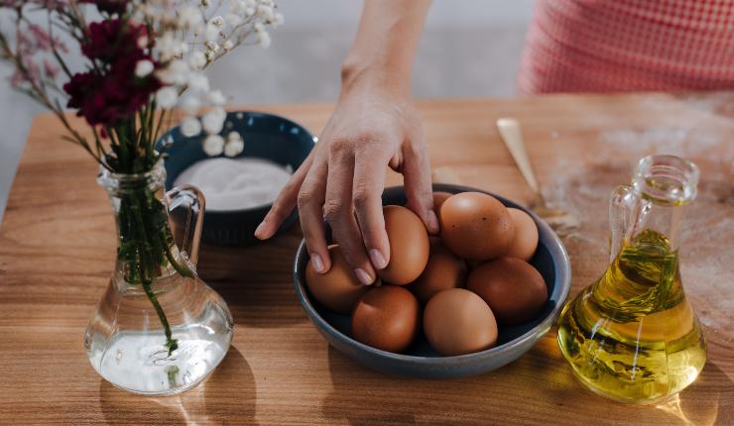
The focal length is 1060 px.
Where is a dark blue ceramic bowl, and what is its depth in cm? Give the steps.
Location: (421, 347)
Edge pixels: (323, 335), (567, 291)
Size in pixels = sqrt((567 - 323)^2 + (335 - 291)^2) = 248 px
True size: about 17.8 cm
Distance = focal length * true size / size in pixels = 1060 * 17.8 / 248 = 76.1 cm
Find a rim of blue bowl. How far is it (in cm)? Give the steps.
Location: (468, 357)
Edge pixels: (309, 315), (569, 277)
Size in pixels = sqrt((569 - 309)^2 + (315 - 277)^2) = 263 px
True size: about 19.2 cm
Distance = focal length * true size / size in pixels = 1060 * 19.2 / 263 = 77.4 cm
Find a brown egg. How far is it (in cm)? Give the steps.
Location: (405, 246)
Edge pixels: (404, 207), (405, 284)
Size in pixels = sqrt((405 - 404)^2 + (284 - 207)^2) = 77 px
True size: about 5.8 cm
Distance = focal length * true size / size in pixels = 1060 * 5.8 / 77 = 79.8 cm
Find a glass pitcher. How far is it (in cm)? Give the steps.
Location: (640, 294)
Edge pixels: (622, 399), (662, 156)
Size in pixels = sqrt((662 - 622)^2 + (399 - 156)^2) = 246 px
True size: about 17.4 cm
Distance = focal length * true size / size in pixels = 1060 * 17.4 / 246 = 75.0 cm
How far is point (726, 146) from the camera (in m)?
1.071
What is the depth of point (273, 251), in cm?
93.4
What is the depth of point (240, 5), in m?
0.679
